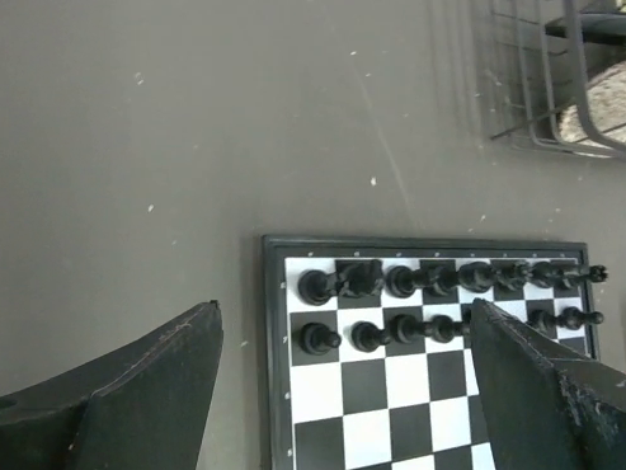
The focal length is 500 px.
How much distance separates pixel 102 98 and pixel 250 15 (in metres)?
0.127

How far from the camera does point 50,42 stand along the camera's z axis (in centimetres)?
31.5

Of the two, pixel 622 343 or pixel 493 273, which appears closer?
pixel 493 273

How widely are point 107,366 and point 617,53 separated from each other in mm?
608

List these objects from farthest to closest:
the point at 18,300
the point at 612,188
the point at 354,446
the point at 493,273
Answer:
the point at 612,188 > the point at 493,273 > the point at 354,446 > the point at 18,300

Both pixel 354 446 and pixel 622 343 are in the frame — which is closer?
pixel 354 446

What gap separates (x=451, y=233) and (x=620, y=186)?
24.5 centimetres

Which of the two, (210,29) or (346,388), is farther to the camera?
(210,29)

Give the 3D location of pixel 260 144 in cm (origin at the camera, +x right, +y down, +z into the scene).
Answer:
(-3.7, -6.5, 36.0)

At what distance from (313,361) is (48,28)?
0.873ft

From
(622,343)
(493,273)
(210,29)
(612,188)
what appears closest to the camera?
(210,29)

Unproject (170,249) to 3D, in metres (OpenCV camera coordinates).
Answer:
(-0.091, 0.010, 0.323)

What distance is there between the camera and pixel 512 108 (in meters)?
0.469

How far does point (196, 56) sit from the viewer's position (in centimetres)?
35.1

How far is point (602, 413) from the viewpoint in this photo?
67 mm

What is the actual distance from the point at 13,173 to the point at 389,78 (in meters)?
0.282

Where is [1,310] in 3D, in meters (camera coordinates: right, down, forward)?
(-0.172, 0.042, 0.281)

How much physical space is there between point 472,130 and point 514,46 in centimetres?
11.5

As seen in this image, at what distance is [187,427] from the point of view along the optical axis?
0.385ft

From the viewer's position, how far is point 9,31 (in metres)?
0.307

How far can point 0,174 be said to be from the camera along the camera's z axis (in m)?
0.292

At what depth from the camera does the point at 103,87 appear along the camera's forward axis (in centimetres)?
32.3

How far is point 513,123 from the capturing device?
1.532 feet
